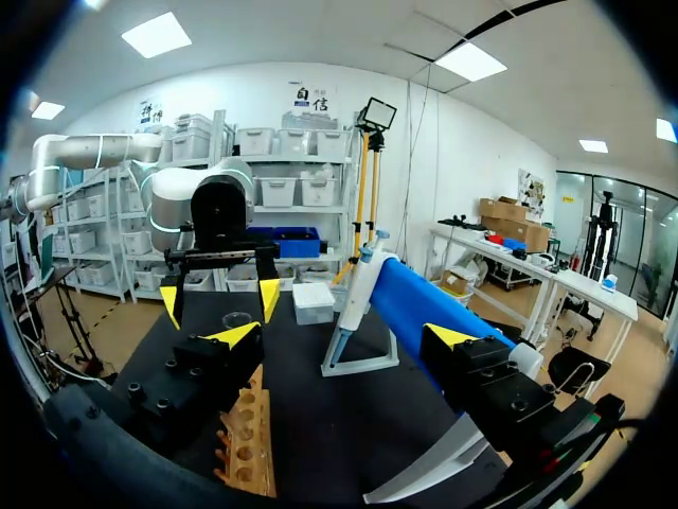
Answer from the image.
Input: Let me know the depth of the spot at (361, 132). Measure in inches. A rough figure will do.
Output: 63 in
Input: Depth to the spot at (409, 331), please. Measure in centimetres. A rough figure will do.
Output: 21 cm
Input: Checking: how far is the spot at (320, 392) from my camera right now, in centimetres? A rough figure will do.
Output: 35 cm
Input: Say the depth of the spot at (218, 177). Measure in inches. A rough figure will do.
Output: 9 in
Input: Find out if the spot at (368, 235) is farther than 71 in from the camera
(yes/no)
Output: Yes
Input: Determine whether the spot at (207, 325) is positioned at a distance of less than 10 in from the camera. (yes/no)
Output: No
